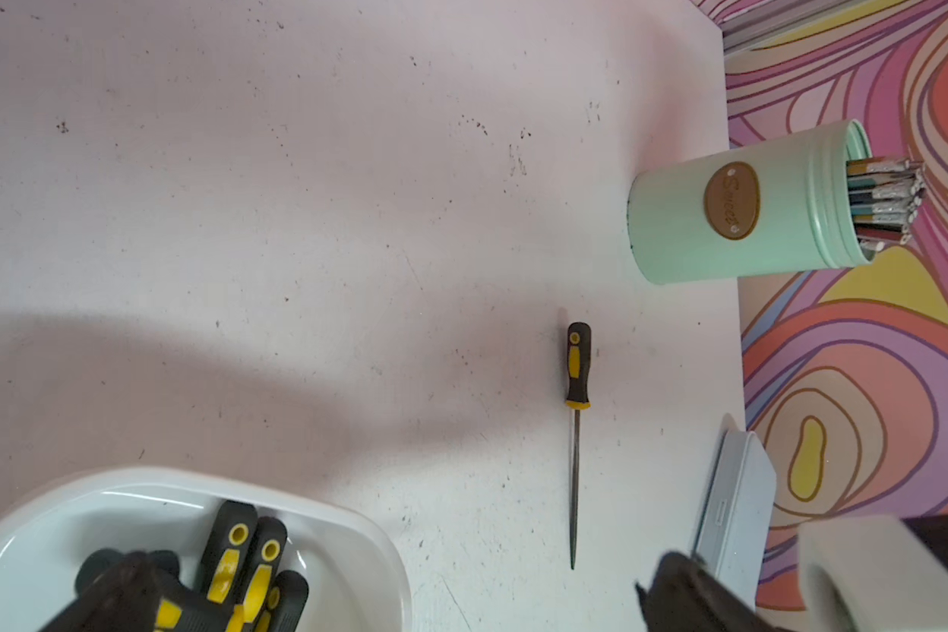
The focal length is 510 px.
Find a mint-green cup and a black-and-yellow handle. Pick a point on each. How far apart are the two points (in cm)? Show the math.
Mint-green cup: pixel (744, 210), depth ≈ 39.5 cm
Black-and-yellow handle: pixel (577, 333), depth ≈ 38.6 cm
Gap across the image ≈ 16.0 cm
Depth gap = 39.5 − 38.6 = 0.9 cm
Distance = √(gap across the image² + depth gap²) = √(16.0² + 0.9²) = 16.0 cm
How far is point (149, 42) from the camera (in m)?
0.225
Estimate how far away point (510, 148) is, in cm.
37.4
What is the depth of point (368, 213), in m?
0.292
